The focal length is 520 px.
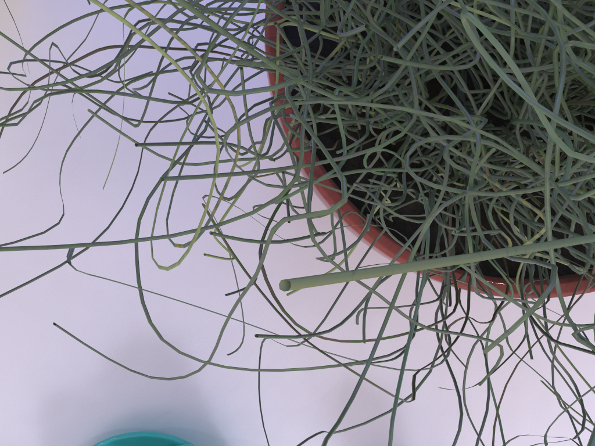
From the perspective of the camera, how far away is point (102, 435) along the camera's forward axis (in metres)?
0.33

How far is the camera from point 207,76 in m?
0.33

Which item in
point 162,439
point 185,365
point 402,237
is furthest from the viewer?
point 185,365

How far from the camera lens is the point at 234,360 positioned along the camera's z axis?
0.33 m

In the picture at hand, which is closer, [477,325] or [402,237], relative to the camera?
[402,237]

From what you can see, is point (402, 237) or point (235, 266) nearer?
point (402, 237)

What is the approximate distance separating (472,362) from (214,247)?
0.18m

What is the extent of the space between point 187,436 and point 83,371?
79 mm

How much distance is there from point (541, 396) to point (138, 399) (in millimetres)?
259

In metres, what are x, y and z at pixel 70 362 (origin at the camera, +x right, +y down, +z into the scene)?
(-0.15, 0.09, 0.33)

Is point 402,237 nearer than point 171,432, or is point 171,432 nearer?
point 402,237

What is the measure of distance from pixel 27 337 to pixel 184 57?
23 centimetres

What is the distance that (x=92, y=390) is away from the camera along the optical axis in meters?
0.33

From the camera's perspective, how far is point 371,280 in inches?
13.1

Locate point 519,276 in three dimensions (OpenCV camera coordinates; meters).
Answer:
(0.09, 0.02, 0.22)

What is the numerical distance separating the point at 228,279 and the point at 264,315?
1.3 inches

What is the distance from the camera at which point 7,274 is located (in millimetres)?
332

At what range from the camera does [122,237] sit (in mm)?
331

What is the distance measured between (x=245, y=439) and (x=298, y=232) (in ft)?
0.45

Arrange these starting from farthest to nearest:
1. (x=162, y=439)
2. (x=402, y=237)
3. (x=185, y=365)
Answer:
(x=185, y=365) > (x=162, y=439) > (x=402, y=237)

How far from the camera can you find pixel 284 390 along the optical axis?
1.09 ft

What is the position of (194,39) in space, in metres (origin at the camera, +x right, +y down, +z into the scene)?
(-0.07, -0.12, 0.33)

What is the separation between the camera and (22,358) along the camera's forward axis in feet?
1.09
